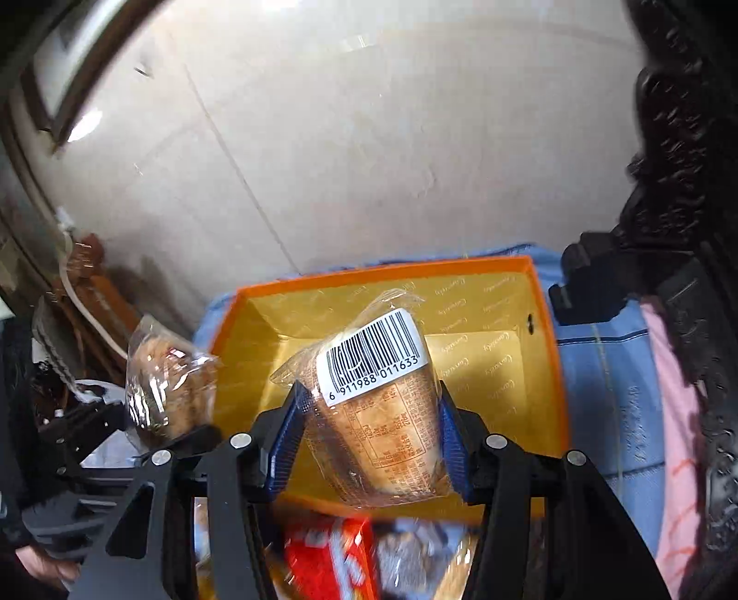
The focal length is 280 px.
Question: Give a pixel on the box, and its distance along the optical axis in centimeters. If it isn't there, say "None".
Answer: (547, 332), 18.4 centimeters

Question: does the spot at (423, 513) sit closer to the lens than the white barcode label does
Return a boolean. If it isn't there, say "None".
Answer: False

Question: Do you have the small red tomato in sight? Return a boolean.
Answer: False

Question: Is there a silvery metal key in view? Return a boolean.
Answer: False

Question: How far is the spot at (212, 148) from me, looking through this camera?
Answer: 28.0 centimeters

